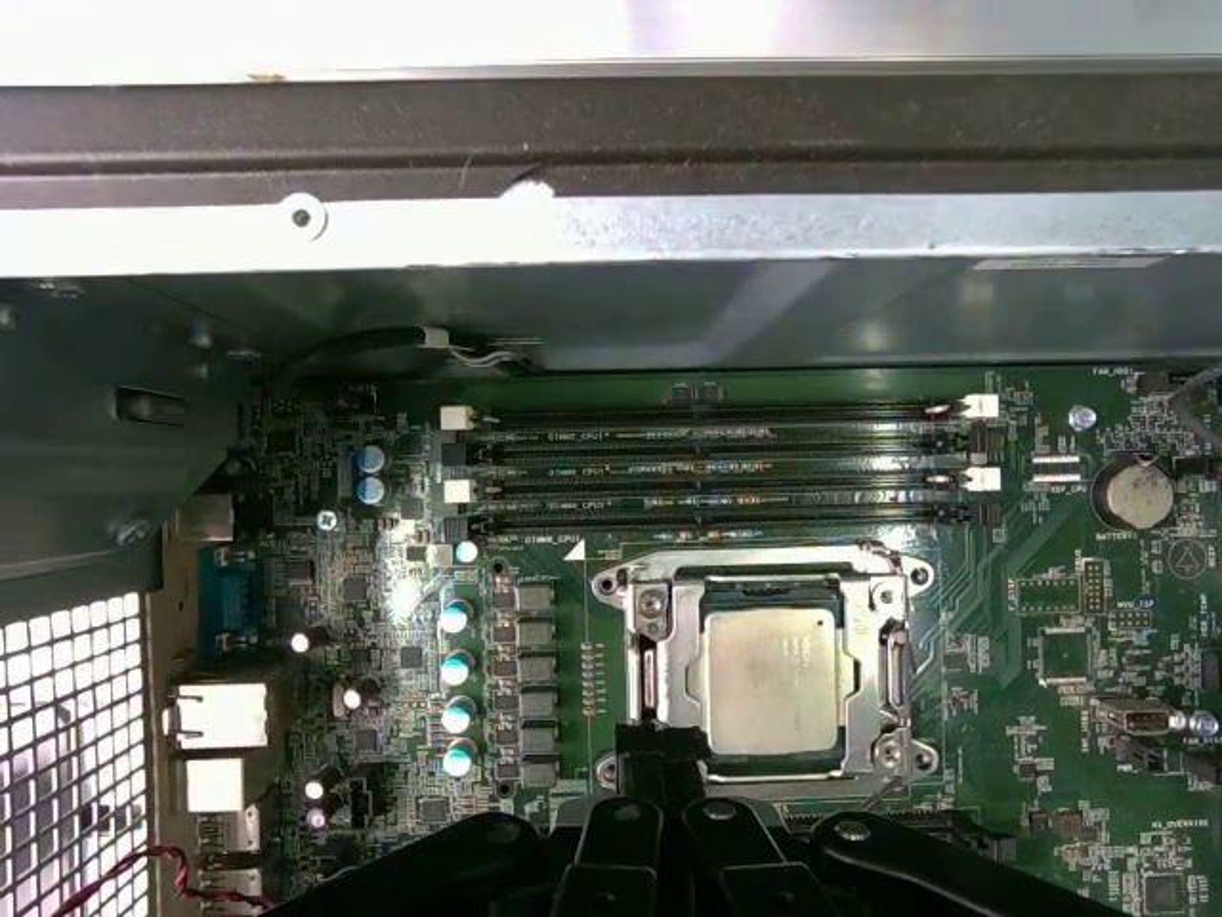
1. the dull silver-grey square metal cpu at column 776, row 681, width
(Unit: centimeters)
4.0 cm
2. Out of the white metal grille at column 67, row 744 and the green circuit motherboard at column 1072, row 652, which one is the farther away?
the green circuit motherboard
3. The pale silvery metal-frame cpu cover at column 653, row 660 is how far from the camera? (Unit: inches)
8.7 in
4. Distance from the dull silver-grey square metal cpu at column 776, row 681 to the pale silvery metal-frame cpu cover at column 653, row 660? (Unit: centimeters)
3.6 cm
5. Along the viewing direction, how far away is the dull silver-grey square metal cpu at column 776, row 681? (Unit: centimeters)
21.8 cm
